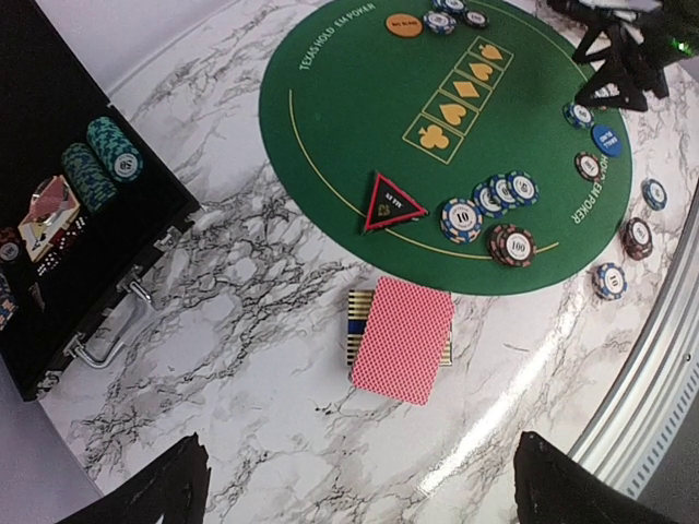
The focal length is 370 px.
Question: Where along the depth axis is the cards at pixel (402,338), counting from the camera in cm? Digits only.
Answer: 29.0

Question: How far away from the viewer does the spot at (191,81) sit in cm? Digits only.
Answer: 39.6

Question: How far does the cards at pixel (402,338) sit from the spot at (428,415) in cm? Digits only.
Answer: 8.3

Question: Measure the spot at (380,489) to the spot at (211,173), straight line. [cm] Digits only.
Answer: 35.6

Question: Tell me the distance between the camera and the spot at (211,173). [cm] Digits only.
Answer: 36.3

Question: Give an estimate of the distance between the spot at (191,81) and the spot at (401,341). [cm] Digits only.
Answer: 39.9

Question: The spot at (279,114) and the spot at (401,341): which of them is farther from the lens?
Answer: spot at (279,114)

